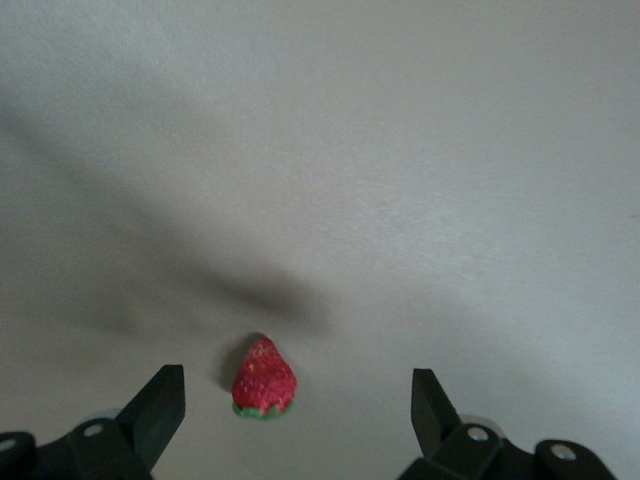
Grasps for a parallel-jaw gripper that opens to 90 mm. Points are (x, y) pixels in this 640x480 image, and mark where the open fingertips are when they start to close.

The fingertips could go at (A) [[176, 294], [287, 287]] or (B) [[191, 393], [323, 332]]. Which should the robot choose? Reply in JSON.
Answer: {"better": "B", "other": "misses"}

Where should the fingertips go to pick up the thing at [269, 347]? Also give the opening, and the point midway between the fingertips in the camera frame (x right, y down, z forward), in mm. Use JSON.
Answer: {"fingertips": [[210, 370], [314, 358]], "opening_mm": 50, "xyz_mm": [-29, 58, 188]}

